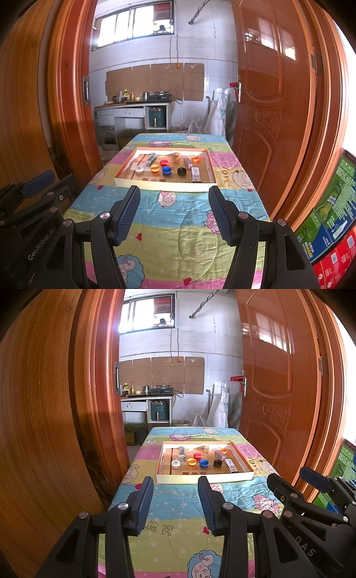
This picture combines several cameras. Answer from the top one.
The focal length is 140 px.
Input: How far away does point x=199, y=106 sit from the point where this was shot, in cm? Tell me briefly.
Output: Looks like 220.1cm.
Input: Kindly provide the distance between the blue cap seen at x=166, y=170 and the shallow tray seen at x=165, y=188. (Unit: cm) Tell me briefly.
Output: Roughly 9.0cm.
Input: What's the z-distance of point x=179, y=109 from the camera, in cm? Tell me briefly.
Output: 224.4cm, roughly.
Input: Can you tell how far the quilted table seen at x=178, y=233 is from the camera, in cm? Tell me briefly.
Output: About 25.3cm from the camera.
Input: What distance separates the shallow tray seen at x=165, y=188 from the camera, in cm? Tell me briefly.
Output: About 37.3cm from the camera.
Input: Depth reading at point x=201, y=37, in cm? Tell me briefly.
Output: The depth is 168.9cm.
